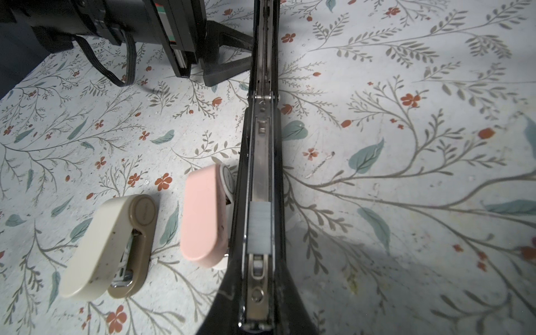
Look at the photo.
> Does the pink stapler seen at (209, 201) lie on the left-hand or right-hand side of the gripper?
left
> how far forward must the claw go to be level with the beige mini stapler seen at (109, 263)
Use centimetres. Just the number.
1.7
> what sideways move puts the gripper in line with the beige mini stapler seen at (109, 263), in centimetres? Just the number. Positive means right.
-9.1
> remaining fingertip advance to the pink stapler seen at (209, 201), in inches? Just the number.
1.1
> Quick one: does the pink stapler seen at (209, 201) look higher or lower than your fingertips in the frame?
higher
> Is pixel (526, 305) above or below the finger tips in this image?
below
